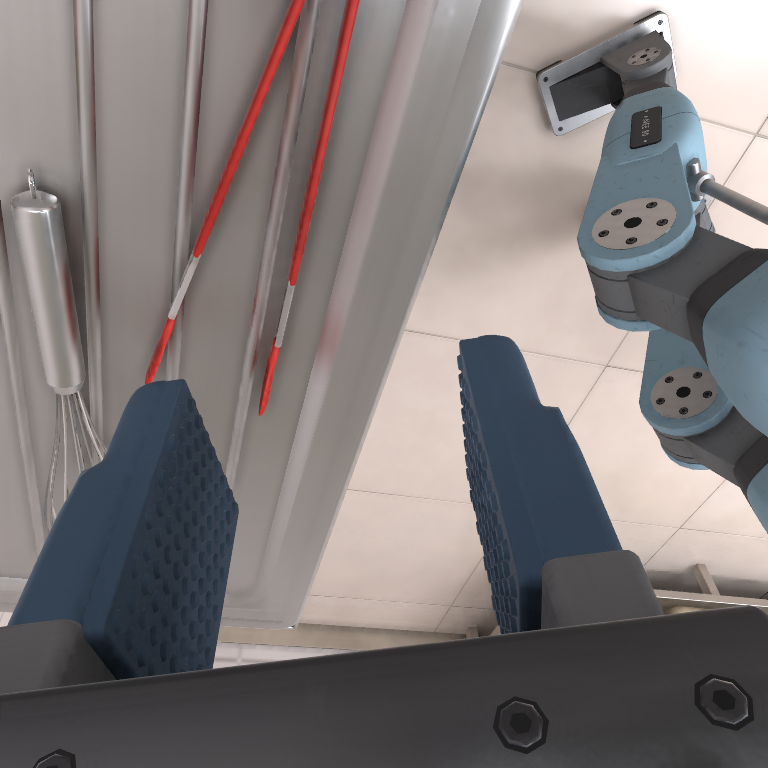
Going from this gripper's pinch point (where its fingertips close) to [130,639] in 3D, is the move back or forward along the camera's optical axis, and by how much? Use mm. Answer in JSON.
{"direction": "back", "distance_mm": 46}

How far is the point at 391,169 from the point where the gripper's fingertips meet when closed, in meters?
0.214

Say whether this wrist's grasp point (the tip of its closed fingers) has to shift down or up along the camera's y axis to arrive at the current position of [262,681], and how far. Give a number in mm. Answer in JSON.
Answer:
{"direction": "down", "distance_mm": 20}

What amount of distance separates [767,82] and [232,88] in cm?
125.6

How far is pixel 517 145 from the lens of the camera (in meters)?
1.233

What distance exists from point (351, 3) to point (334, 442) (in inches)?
10.57

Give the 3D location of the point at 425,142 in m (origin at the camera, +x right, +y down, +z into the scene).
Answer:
(0.020, -0.114, 0.304)

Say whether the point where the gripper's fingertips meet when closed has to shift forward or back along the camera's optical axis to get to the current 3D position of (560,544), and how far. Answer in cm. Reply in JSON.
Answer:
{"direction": "back", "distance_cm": 5.2}

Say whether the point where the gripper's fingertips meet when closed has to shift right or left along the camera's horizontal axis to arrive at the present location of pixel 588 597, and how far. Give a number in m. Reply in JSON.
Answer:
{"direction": "right", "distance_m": 0.032}

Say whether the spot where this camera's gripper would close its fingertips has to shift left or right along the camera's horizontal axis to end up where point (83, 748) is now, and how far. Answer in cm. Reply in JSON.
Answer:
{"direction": "left", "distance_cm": 1.9}

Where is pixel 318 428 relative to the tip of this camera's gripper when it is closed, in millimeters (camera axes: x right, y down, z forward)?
(-34, 20, 298)

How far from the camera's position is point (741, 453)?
868 millimetres

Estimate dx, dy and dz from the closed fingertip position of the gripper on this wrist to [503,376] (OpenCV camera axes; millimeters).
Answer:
(29, -11, -24)

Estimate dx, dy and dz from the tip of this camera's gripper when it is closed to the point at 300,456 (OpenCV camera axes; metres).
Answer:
(-0.049, 0.041, 0.319)

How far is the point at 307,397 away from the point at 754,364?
0.405 meters

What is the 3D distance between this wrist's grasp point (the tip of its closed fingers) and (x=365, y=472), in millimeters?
1740

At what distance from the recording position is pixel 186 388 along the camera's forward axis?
0.394ft

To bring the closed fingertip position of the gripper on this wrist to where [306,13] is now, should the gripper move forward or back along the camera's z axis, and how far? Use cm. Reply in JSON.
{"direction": "forward", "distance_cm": 13.7}

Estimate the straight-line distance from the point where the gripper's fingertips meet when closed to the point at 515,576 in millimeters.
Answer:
58

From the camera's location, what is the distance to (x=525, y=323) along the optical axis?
5.006ft
